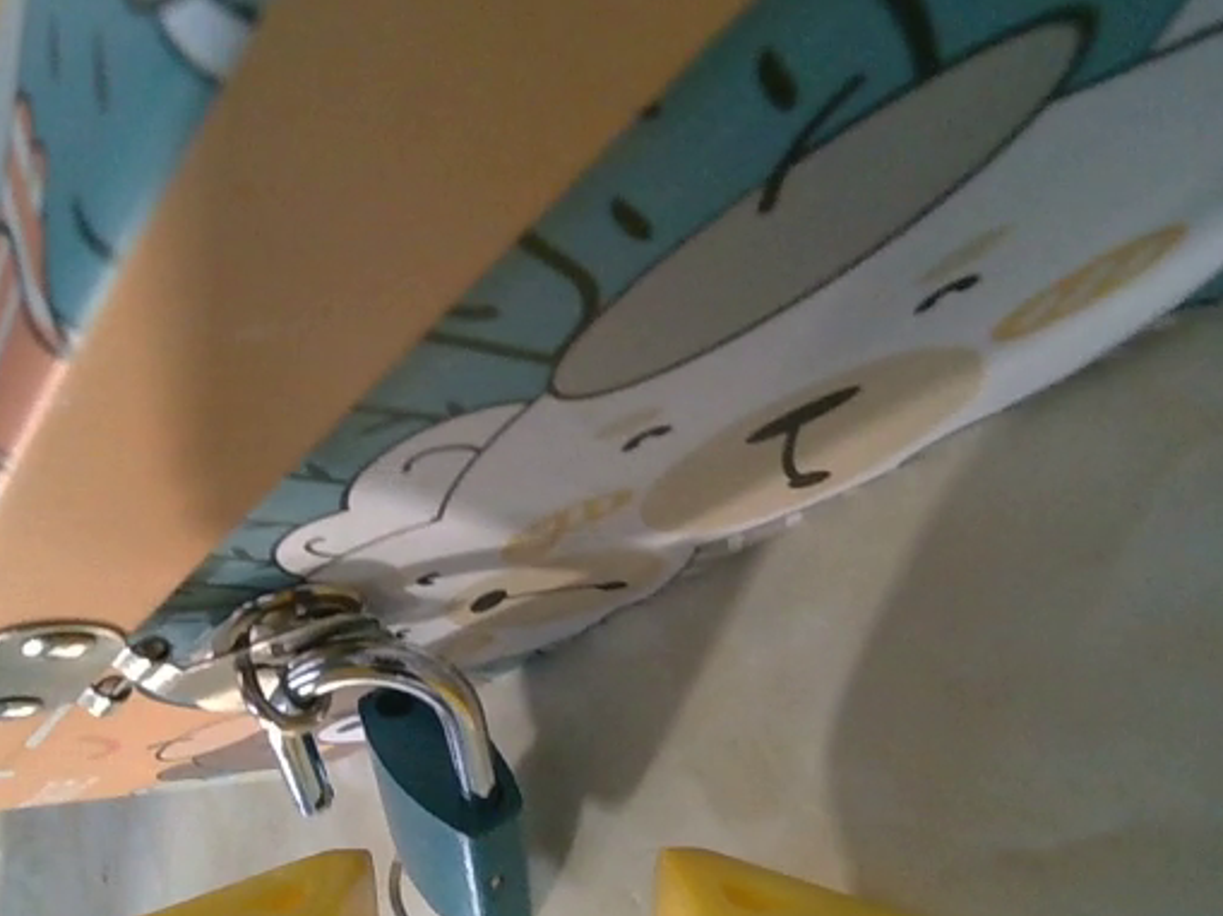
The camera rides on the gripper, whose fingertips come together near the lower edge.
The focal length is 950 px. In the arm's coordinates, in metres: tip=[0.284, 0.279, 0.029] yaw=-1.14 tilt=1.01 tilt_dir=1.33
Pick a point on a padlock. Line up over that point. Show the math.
Padlock: at (455, 833)
Where the gripper would land: (657, 865)
Gap right in the image ≈ -0.009 m
Gap up in the image ≈ 0.005 m
Image right, in the arm's axes = (cos(yaw), sin(yaw)) = (cos(-1.14), sin(-1.14)) = (0.418, -0.909)
Image up, in the arm's axes = (-sin(yaw), cos(yaw)) = (0.909, 0.418)
Move = gap right · image right + gap up · image up = -0.009 · (0.418, -0.909) + 0.005 · (0.909, 0.418) = (0.001, 0.010) m
Goal = tip + move = (0.284, 0.279) + (0.001, 0.010) = (0.285, 0.289) m
Distance to move = √(0.001² + 0.010²) = 0.010 m
Lined up before moving (within 0.02 m)? 0.010 < 0.02, so yes
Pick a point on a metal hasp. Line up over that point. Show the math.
Metal hasp: at (46, 669)
Where the gripper would land: (657, 865)
Gap right in the image ≈ -0.014 m
Gap up in the image ≈ 0.023 m
Image right, in the arm's axes = (cos(yaw), sin(yaw)) = (cos(-1.14), sin(-1.14)) = (0.418, -0.909)
Image up, in the arm's axes = (-sin(yaw), cos(yaw)) = (0.909, 0.418)
Move = gap right · image right + gap up · image up = -0.014 · (0.418, -0.909) + 0.023 · (0.909, 0.418) = (0.015, 0.022) m
Goal = tip + move = (0.284, 0.279) + (0.015, 0.022) = (0.299, 0.301) m
Distance to move = √(0.015² + 0.022²) = 0.027 m
Lined up before moving (within 0.02 m)? 0.027 ≥ 0.02, so no
